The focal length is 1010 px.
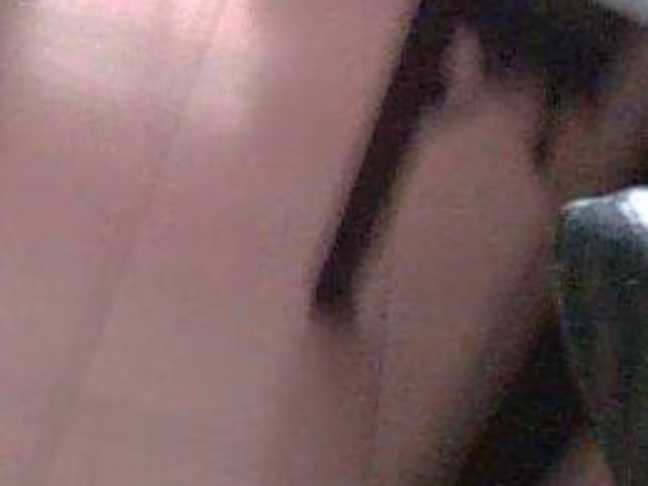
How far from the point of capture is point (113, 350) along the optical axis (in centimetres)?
92.5

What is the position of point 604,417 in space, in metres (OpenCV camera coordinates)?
(0.026, 0.016, 0.100)

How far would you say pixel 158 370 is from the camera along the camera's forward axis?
92.2 centimetres

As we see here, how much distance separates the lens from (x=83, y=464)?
2.798 ft

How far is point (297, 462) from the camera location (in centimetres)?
89.7

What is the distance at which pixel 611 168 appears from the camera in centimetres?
46.0

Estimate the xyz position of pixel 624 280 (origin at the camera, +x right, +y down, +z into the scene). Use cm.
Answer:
(2.6, 0.3, 9.4)

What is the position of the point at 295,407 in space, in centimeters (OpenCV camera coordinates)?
(-2.8, 14.8, 92.9)

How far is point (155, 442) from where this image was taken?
2.885 feet

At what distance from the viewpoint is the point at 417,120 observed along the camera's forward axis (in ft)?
2.854

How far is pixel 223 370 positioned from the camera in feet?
3.075

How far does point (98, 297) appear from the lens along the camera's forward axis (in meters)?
0.958
